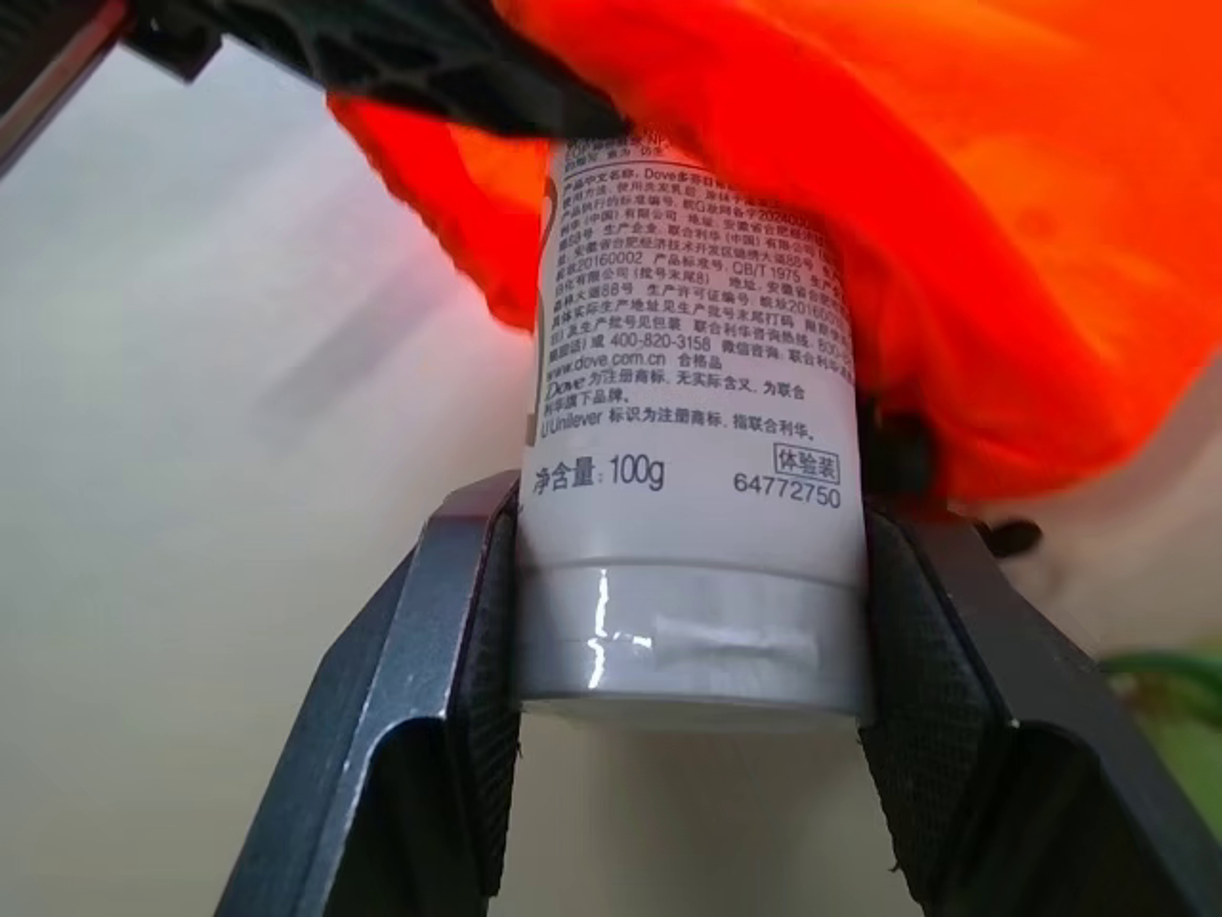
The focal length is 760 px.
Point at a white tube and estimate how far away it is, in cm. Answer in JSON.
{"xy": [688, 459], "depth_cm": 7.5}
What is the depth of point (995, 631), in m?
0.06
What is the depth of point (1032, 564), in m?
0.11
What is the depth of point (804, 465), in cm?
7.8
